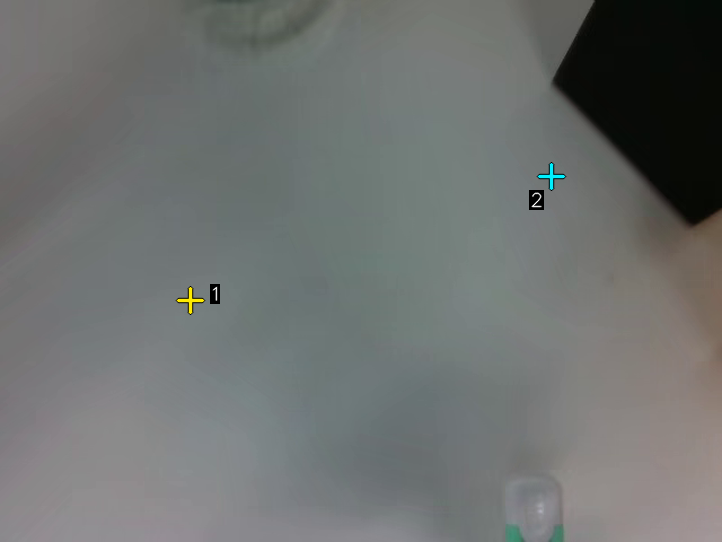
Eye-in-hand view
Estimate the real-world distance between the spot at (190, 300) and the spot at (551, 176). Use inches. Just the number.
5.2
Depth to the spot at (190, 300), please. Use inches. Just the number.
9.2
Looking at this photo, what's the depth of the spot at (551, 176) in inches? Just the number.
9.5
